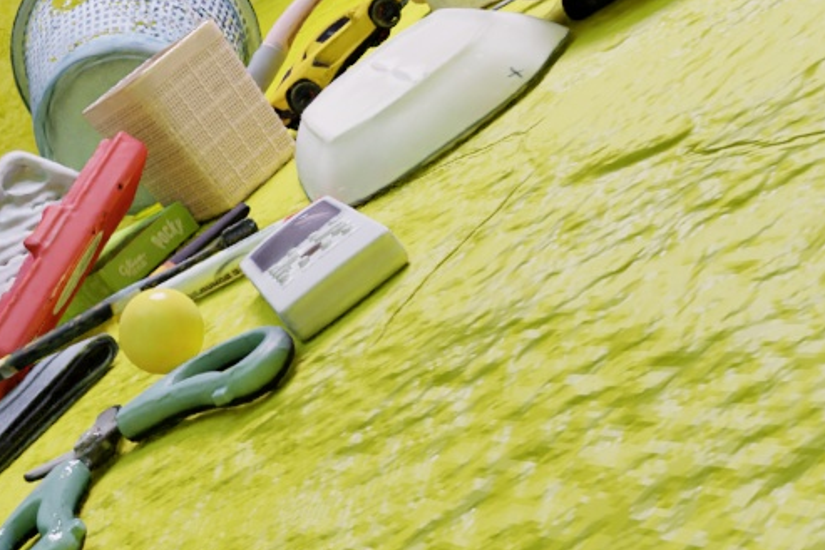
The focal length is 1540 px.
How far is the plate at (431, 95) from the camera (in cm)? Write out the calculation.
Opposite edges: (308, 197), (559, 23)
Physical size across the line of sight ≈ 17.3 cm
Apparent size = √((559 − 308)² + (197 − 23)²) = 305 px
Distance from the camera = focal length × physical size / apparent size = 1540 × 17.3 / 305 = 87.4 cm
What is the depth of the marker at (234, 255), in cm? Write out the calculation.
Opposite edges: (170, 289), (299, 213)
Physical size across the line of sight ≈ 7.9 cm
Apparent size = √((299 − 170)² + (289 − 213)²) = 150 px
Distance from the camera = focal length × physical size / apparent size = 1540 × 7.9 / 150 = 81.1 cm
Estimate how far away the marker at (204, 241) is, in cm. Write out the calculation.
Opposite edges: (136, 291), (249, 203)
Physical size across the line of sight ≈ 8.6 cm
Apparent size = √((249 − 136)² + (291 − 203)²) = 143 px
Distance from the camera = focal length × physical size / apparent size = 1540 × 8.6 / 143 = 92.6 cm
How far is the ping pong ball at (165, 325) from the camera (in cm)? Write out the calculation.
Opposite edges: (116, 329), (204, 329)
Physical size across the line of sight ≈ 4.1 cm
Apparent size = 204 − 116 = 88 px
Distance from the camera = focal length × physical size / apparent size = 1540 × 4.1 / 88 = 71.7 cm
